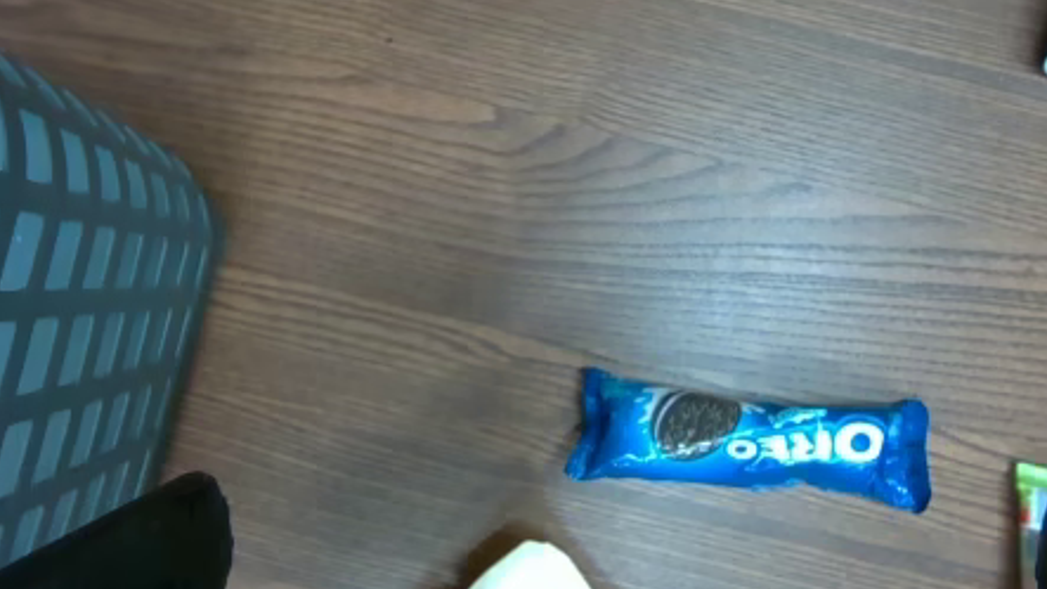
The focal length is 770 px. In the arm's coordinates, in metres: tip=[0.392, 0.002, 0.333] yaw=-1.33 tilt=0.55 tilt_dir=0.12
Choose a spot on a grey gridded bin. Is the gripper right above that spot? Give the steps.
Grey gridded bin: at (38, 221)
Spot straight below the gripper: (577, 359)
Error right in the image ≈ -0.172 m
Error up in the image ≈ 0.053 m
Image right, in the arm's axes = (cos(yaw), sin(yaw)) = (cos(-1.33), sin(-1.33)) = (0.238, -0.971)
Image up, in the arm's axes = (-sin(yaw), cos(yaw)) = (0.971, 0.238)
Move = error right · image right + error up · image up = -0.172 · (0.238, -0.971) + 0.053 · (0.971, 0.238) = (0.011, 0.180) m
New position = tip + move = (0.392, 0.002) + (0.011, 0.180) = (0.403, 0.182) m
Distance to move = √(0.011² + 0.180²) = 0.180 m
Lined up (within 0.02 m)? 0.180 ≥ 0.02, so no
